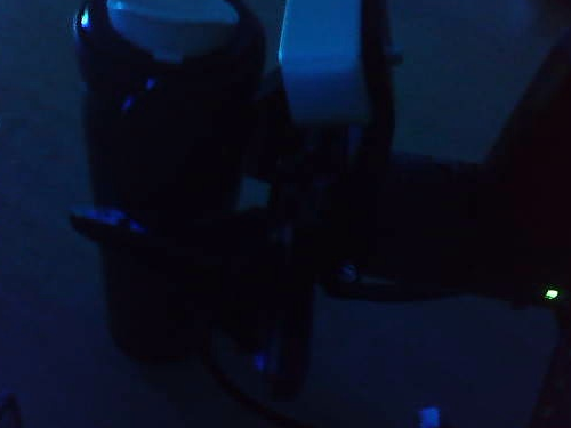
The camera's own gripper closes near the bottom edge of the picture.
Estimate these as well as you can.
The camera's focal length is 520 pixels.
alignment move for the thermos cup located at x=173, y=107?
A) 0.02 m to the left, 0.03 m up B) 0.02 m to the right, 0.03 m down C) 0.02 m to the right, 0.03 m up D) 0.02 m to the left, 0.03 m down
A)
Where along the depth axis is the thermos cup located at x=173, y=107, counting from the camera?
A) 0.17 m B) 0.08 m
A)
